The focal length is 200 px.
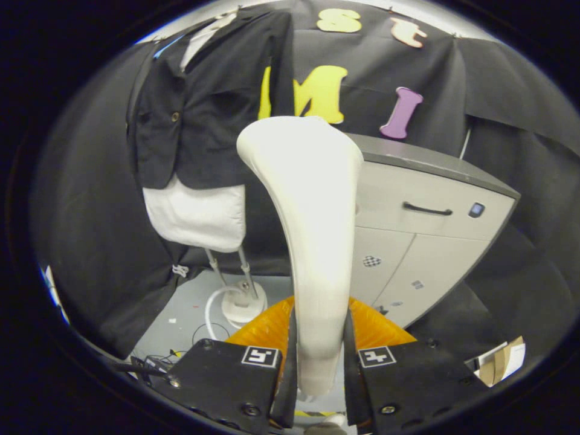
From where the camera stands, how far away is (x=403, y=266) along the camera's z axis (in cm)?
39.9

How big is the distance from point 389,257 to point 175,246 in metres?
1.31

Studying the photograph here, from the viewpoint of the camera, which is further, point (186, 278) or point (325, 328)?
point (186, 278)

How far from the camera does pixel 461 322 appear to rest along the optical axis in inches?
19.85

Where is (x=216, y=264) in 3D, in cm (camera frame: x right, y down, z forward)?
(-30.5, 21.2, 75.1)

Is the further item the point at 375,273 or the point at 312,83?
the point at 312,83

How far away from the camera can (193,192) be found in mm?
395

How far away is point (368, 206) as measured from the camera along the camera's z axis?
13.27 inches

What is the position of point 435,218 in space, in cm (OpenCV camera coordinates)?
(28.5, -0.1, 31.7)

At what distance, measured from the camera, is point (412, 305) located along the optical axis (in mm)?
488

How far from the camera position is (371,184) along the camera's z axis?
31.3 cm

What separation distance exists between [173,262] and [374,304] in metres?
1.32

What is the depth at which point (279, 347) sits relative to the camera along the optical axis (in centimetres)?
7.3

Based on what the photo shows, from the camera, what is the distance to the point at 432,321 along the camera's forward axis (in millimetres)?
619

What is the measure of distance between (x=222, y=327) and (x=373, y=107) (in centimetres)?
138.9

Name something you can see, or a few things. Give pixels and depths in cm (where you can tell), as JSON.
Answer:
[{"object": "dark jacket", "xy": [213, 99], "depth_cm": 30.9}, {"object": "grey cabinet", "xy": [427, 241], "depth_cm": 34.8}, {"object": "stand", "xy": [243, 298], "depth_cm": 86.6}, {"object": "white shirt", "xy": [197, 214], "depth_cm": 40.9}, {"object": "white garment steamer", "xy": [310, 229]}]

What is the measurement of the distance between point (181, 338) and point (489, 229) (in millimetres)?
1419

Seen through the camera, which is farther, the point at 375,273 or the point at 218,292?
the point at 218,292
